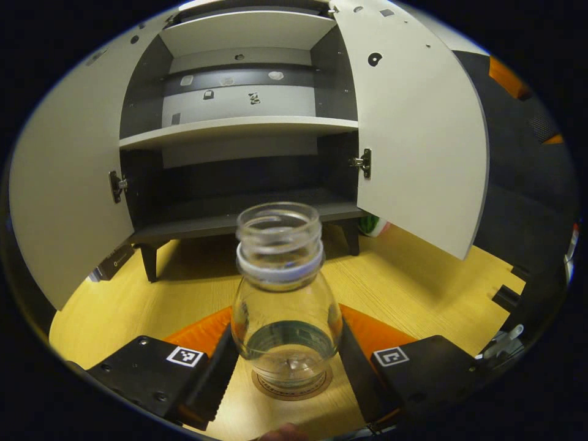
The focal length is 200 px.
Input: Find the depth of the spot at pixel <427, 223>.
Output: 22.0 cm.
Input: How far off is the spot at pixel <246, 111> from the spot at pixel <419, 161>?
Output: 50.1 cm.
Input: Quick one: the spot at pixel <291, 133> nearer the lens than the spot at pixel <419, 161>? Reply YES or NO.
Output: NO.
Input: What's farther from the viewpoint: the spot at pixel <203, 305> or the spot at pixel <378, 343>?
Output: The spot at pixel <203, 305>.
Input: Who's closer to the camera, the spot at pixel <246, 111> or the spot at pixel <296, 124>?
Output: The spot at pixel <296, 124>.
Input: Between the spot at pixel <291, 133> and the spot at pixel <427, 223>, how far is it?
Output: 38.0 cm.
